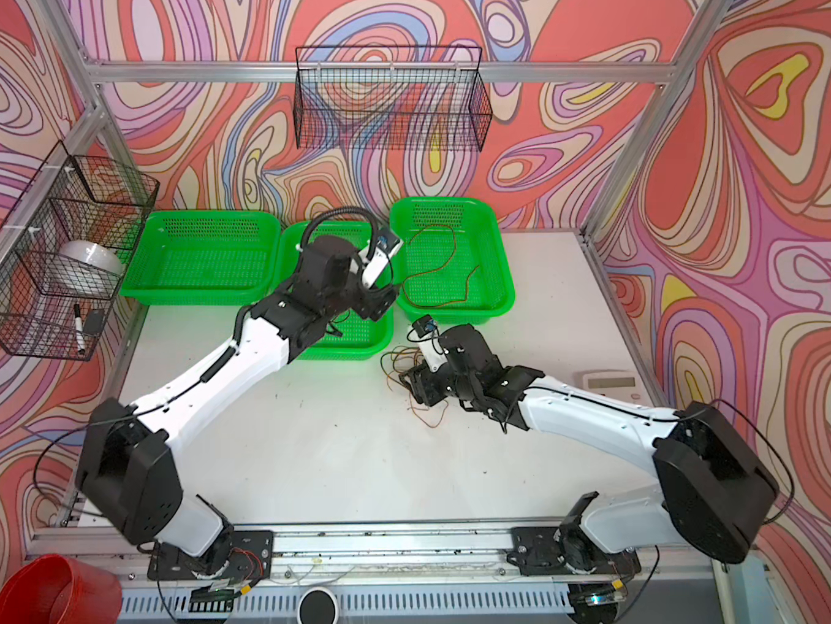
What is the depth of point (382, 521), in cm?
79.3
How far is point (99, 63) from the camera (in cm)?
89.3
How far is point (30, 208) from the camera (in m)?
0.74
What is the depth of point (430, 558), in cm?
76.3
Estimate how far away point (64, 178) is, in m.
0.81
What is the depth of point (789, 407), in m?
0.70
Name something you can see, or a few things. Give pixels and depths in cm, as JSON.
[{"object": "red bucket", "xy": [70, 586], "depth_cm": 59.4}]
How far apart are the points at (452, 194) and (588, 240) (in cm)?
43.7
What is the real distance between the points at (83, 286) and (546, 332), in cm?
94.8
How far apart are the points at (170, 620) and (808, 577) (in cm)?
96.3
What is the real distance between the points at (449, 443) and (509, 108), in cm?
74.2
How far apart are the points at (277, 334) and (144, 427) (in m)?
0.17
